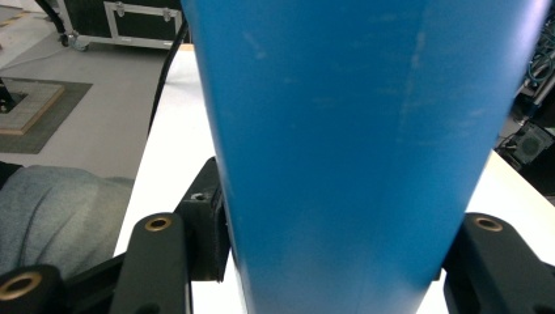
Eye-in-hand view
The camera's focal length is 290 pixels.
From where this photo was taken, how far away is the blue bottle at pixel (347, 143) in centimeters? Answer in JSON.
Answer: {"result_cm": 4.6}
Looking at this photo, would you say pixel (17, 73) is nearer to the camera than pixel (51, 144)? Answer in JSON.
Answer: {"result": false}
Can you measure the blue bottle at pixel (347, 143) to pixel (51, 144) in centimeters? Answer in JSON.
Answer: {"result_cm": 156.0}
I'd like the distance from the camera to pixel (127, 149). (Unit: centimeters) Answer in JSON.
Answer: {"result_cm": 128.3}
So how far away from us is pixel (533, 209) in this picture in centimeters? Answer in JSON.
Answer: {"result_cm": 38.7}
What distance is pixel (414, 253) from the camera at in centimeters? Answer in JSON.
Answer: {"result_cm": 6.0}
